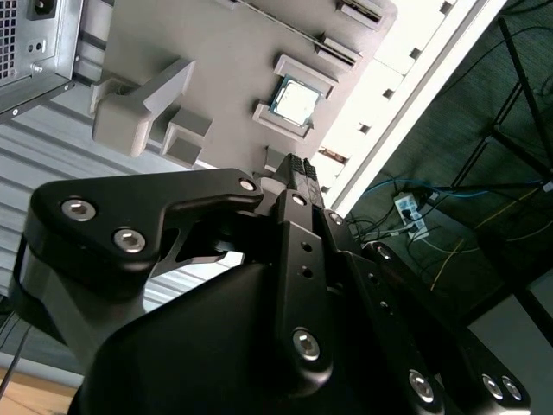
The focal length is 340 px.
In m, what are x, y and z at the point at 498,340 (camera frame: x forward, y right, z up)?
(1.532, 1.010, -0.609)

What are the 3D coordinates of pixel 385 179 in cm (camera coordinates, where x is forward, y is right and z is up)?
(130.7, 42.3, 10.1)

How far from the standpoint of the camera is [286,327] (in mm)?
67

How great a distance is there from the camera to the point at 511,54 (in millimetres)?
976

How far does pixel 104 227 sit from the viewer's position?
0.233ft

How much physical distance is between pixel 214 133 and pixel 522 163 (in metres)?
1.31

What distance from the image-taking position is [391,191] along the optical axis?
133.7 cm

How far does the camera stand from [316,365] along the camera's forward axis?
0.06 metres

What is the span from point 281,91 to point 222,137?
7.8cm

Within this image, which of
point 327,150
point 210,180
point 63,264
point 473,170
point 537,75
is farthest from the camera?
point 473,170

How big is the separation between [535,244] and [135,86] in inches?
66.26

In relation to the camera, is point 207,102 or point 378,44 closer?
point 378,44

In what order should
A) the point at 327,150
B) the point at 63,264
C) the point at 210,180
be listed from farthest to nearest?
the point at 327,150 → the point at 210,180 → the point at 63,264

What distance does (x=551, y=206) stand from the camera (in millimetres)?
1331

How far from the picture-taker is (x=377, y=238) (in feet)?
4.78

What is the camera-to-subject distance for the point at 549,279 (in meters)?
1.16

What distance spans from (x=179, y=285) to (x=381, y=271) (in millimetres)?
408

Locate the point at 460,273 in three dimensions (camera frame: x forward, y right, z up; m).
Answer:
(1.532, 0.838, -0.306)

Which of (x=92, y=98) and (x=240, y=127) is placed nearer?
(x=92, y=98)

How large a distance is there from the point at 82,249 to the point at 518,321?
186.0cm

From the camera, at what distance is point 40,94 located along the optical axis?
0.28 meters

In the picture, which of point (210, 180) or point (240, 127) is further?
point (240, 127)

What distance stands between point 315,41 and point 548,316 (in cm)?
115.8
